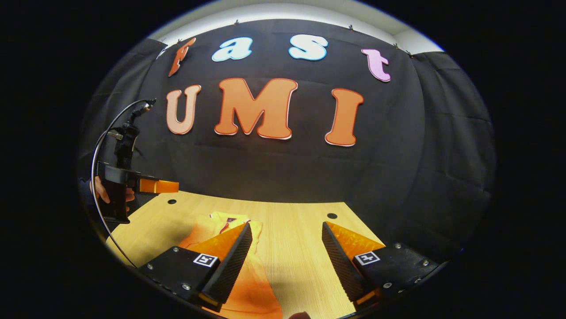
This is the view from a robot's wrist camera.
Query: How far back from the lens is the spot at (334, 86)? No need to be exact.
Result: 53 centimetres
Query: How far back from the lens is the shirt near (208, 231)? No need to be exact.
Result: 40 centimetres
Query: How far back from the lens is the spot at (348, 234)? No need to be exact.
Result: 11 centimetres
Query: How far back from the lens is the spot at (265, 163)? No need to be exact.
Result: 65 centimetres
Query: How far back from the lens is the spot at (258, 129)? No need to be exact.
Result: 59 centimetres
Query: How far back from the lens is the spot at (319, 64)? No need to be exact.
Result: 49 centimetres
